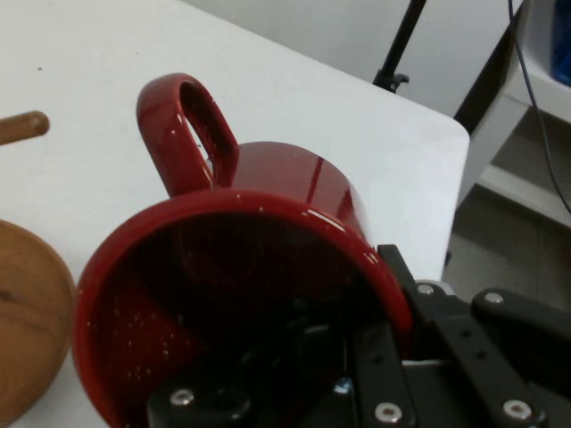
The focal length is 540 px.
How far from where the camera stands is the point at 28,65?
1.536 ft

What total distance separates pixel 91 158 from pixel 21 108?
0.245 ft

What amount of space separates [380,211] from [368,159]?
67 millimetres

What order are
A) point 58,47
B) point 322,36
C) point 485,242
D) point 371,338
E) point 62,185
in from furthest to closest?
point 485,242
point 322,36
point 58,47
point 62,185
point 371,338

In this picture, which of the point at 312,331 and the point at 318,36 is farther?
the point at 318,36

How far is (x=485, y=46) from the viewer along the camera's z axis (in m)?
0.901

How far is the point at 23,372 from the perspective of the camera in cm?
27.6

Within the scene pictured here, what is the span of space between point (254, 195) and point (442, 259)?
0.346 m

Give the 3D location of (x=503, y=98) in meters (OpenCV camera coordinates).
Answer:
(0.351, -0.186, 0.878)

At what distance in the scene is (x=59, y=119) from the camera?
0.436m

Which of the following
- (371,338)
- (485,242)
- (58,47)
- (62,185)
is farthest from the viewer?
(485,242)

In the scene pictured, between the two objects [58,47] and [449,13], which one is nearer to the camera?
[58,47]

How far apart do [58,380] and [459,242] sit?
4.616ft

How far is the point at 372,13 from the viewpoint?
970mm

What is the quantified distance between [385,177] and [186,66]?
0.727 feet

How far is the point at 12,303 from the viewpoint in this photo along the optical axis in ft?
0.979

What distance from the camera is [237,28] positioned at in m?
0.602

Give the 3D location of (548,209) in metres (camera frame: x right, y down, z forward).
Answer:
(0.627, -0.008, 1.304)

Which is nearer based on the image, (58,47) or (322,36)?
(58,47)

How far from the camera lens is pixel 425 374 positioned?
0.114m

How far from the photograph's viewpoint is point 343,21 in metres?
0.988

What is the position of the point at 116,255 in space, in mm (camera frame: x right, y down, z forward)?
(-42, 10, 134)

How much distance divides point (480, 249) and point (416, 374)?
1.553 metres
